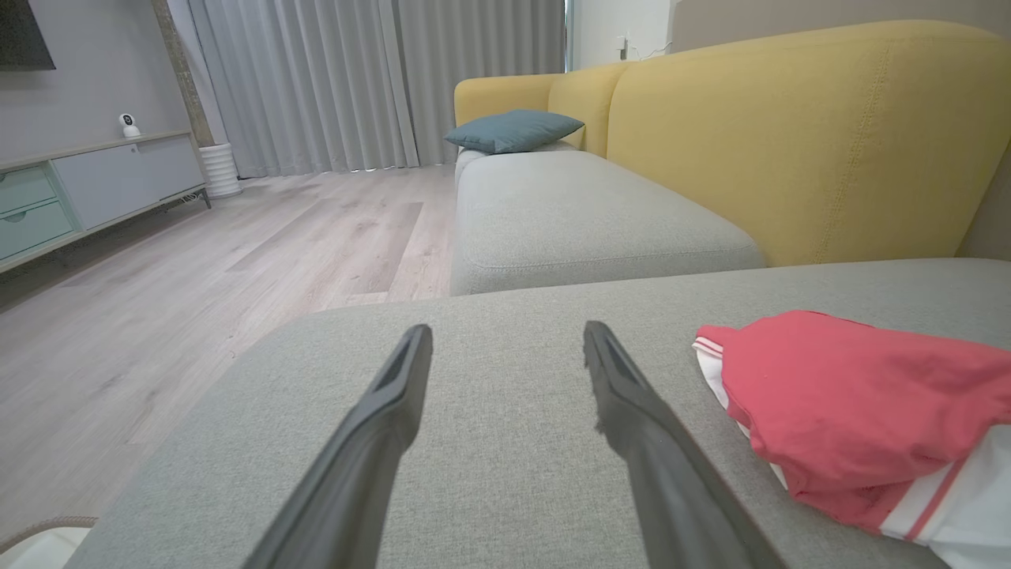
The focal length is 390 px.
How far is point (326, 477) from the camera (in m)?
0.060
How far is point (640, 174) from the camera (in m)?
1.258
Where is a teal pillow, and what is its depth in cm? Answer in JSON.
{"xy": [514, 131], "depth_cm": 163.1}
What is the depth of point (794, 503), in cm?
21.4
